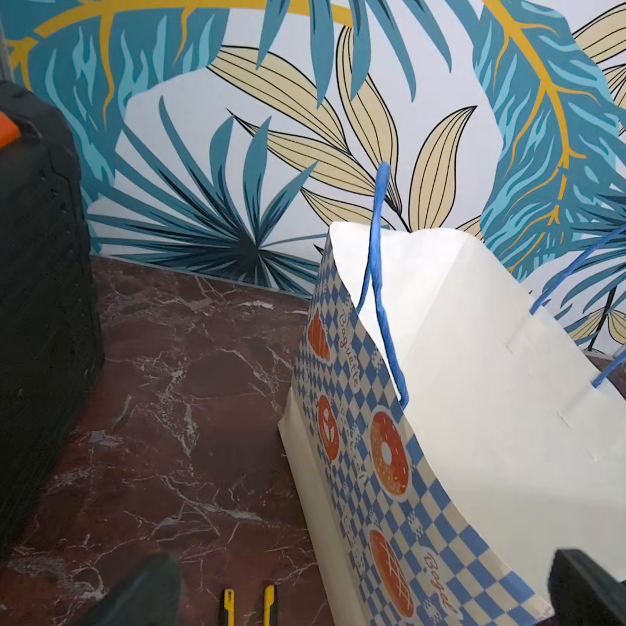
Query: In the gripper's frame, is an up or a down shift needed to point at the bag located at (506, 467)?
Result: In the end effector's frame, the vertical direction toward the bag located at (506, 467) is down.
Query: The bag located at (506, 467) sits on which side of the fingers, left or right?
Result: Pretty sure it's right.
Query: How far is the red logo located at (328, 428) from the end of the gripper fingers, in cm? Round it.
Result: The fingertips are 23 cm from the red logo located at (328, 428).
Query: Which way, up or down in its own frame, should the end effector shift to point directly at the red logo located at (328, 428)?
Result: For pointing at the red logo located at (328, 428), the required vertical shift in the gripper's frame is down.
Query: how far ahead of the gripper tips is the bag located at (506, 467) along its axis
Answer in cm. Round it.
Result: 22 cm along the approach axis.
